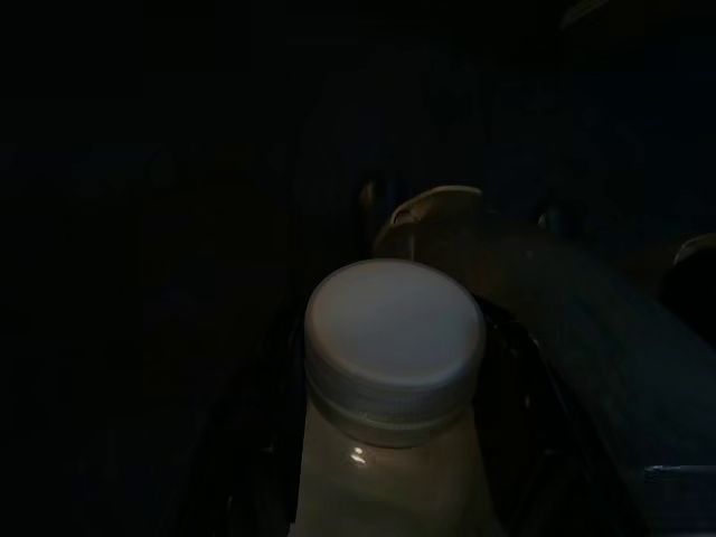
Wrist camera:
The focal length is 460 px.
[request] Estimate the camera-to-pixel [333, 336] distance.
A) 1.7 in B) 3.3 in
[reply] B
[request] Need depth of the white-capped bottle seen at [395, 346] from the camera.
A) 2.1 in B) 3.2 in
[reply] B
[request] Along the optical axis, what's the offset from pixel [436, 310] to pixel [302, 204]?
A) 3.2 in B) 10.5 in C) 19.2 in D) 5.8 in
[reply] C
